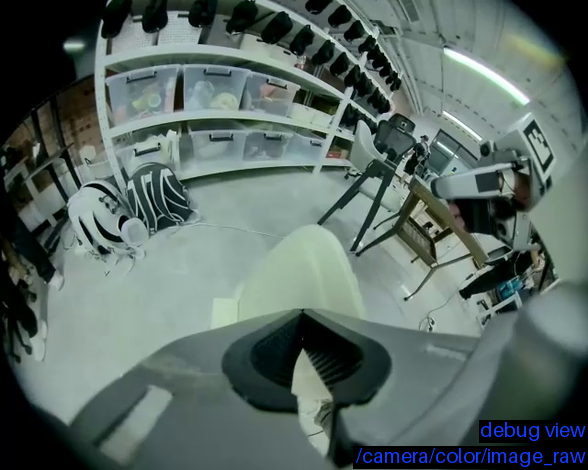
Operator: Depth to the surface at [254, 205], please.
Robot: approx. 101.9 centimetres
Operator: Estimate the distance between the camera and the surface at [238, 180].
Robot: approx. 118.0 centimetres
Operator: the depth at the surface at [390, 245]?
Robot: approx. 118.6 centimetres
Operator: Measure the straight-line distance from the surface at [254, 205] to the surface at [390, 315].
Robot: approx. 123.9 centimetres
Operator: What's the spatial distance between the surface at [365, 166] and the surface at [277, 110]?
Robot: approx. 84.6 centimetres
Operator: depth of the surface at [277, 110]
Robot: approx. 86.4 centimetres
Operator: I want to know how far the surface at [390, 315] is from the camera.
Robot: approx. 73.4 centimetres
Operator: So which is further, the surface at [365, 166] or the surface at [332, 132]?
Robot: the surface at [332, 132]
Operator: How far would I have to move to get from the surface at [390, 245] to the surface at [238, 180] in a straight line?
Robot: approx. 156.0 centimetres
